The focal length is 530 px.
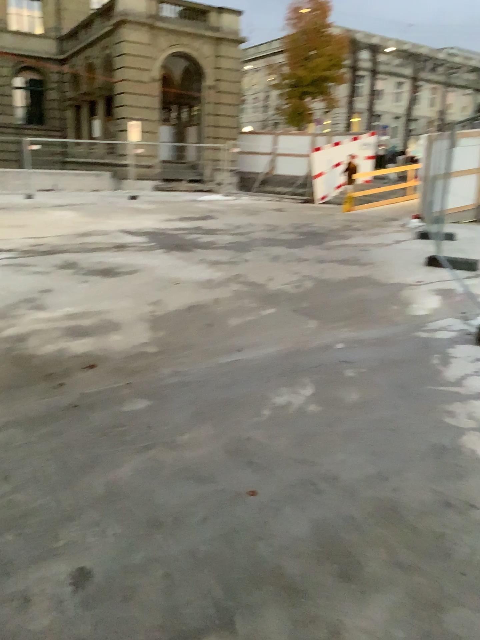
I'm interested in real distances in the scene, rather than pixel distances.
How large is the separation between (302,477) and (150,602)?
989mm

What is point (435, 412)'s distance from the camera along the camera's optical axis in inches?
129

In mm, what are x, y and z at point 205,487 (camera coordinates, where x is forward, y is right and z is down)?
(2494, -160, 820)

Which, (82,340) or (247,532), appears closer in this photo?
(247,532)

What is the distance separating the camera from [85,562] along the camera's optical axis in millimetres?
2018

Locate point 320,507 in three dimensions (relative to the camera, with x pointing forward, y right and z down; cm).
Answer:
(236, 36, 86)

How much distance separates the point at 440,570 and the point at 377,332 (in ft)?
9.61

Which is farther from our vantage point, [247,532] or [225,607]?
[247,532]

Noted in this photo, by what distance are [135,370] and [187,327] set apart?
3.48ft

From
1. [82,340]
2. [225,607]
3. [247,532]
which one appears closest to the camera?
[225,607]

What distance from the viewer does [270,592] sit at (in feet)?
6.19

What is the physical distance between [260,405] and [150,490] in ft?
3.53

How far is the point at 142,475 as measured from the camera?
2586mm

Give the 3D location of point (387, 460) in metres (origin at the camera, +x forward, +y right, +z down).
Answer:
(2.74, 0.77, 0.76)

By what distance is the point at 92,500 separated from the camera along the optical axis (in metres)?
2.39

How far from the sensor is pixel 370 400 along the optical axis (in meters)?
3.45

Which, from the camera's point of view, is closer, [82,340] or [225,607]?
[225,607]

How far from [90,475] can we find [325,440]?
1258 mm

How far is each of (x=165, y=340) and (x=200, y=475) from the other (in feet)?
6.82

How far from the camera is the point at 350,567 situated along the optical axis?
2.00m

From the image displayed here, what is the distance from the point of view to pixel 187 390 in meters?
3.57

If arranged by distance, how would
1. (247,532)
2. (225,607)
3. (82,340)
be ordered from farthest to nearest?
1. (82,340)
2. (247,532)
3. (225,607)

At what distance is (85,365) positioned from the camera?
3.97 metres
